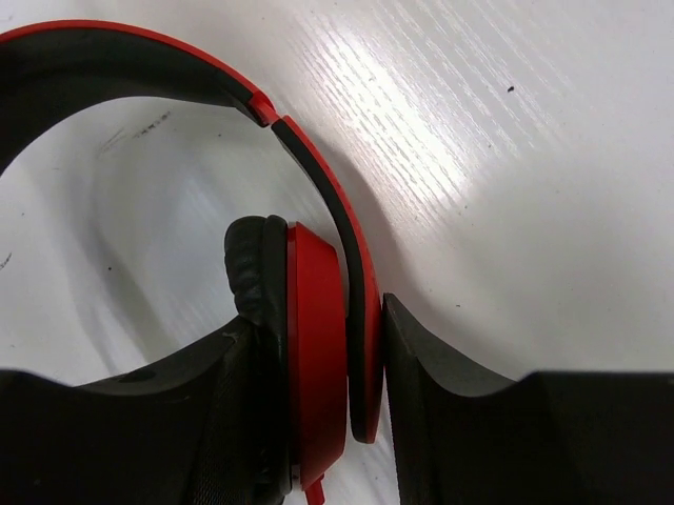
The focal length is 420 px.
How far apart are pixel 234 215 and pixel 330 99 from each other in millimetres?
68

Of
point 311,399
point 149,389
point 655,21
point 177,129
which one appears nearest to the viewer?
point 149,389

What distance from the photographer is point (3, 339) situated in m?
0.246

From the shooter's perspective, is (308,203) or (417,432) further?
(308,203)

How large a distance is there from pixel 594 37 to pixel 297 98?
0.376 feet

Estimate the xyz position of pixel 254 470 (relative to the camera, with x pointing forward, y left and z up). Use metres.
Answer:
(0.101, 0.023, -0.055)

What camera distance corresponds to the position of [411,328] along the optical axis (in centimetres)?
10.6

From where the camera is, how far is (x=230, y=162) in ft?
0.626

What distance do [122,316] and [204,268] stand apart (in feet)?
0.194

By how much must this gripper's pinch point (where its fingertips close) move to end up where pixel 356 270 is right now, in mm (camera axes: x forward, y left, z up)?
(-11, -9, 12)

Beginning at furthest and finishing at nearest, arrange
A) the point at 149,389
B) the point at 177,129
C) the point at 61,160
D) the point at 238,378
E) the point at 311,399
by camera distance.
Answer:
1. the point at 61,160
2. the point at 177,129
3. the point at 311,399
4. the point at 238,378
5. the point at 149,389

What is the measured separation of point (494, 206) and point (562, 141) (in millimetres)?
33

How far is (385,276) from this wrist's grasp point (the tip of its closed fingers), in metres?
0.034

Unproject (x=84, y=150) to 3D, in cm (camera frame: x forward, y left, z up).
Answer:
(21.5, 13.7, 5.2)

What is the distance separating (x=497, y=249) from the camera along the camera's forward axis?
16.0 cm

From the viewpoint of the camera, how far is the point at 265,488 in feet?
0.369

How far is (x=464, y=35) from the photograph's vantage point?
0.515 feet

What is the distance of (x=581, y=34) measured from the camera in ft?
0.478

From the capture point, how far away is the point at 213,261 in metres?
0.198

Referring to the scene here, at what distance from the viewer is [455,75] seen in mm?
159

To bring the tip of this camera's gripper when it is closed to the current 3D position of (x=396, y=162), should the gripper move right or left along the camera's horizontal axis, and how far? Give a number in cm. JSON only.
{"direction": "right", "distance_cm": 2.6}

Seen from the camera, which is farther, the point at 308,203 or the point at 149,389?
the point at 308,203

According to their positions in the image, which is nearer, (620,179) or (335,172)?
(620,179)

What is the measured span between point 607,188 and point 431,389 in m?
0.122

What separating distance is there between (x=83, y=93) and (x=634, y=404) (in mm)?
198

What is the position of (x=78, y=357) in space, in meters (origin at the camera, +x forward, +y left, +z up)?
(0.229, 0.150, -0.061)

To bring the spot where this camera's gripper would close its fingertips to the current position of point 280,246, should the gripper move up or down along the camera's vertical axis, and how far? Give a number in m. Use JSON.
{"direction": "up", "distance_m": 0.020}
